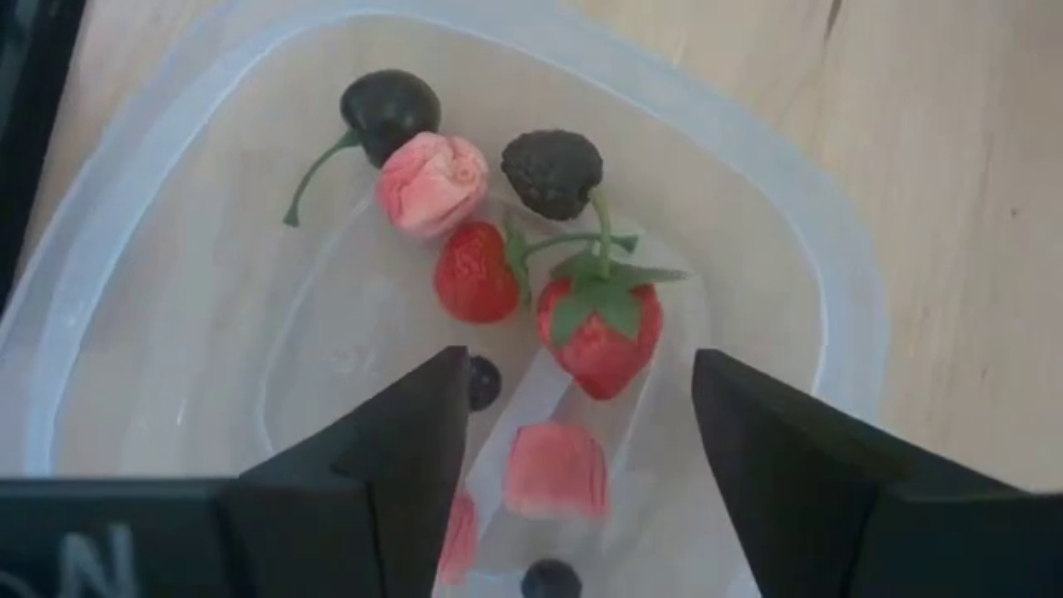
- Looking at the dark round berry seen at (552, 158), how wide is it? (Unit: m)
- 0.025 m
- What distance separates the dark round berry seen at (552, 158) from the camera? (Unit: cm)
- 13.5 cm
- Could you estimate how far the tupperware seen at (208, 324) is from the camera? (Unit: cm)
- 16.3 cm
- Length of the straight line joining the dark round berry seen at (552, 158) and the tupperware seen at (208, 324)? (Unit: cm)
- 11.6 cm
